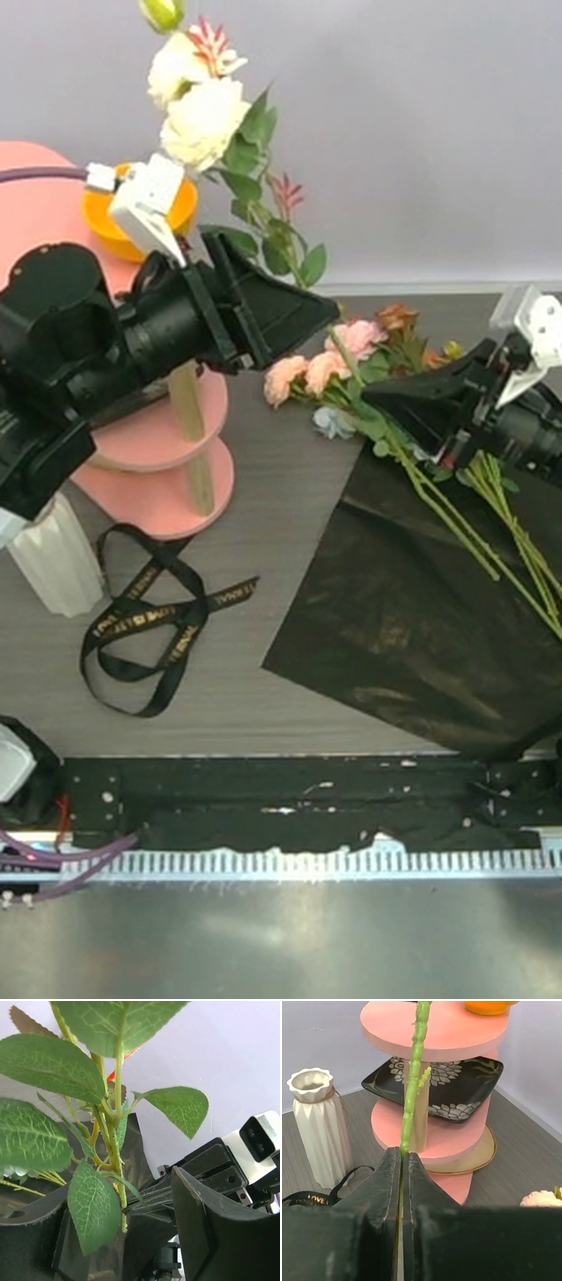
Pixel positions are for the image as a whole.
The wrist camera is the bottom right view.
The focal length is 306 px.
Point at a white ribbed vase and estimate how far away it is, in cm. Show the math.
Pixel: (317, 1130)
Edges: (300, 1134), (346, 1120)
Span in pixels = sqrt((346 - 300)^2 + (1134 - 1120)^2) = 48 px
Real span: about 8.1 cm
Depth = focal length * real span / span in pixels = 306 * 8.1 / 48 = 51.6 cm
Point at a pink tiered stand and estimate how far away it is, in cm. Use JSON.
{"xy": [434, 1029], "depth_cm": 33.7}
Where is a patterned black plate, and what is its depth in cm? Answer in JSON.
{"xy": [457, 1079], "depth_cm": 53.1}
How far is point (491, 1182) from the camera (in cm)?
61.6
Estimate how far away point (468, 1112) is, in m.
0.449
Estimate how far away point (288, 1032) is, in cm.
74.0
